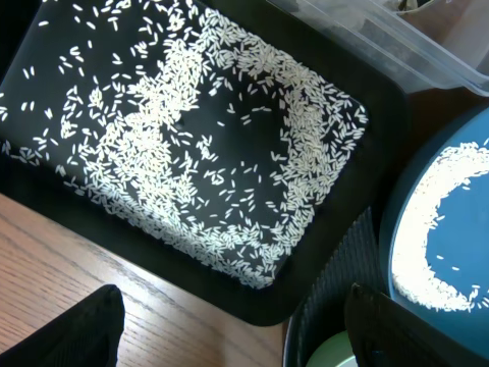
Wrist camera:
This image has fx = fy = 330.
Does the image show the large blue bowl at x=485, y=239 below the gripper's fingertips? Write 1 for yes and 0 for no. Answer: 0.
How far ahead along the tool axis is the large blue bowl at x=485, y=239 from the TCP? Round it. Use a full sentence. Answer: Ignoring sideways offset, the large blue bowl is ahead of the fingertips along the tool axis by 15 cm.
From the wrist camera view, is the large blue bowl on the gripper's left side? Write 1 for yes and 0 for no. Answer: 0
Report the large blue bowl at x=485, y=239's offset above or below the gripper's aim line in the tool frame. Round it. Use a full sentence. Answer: The up/down move of the end effector in its own frame that lines it up with the large blue bowl at x=485, y=239 is 8 cm down.
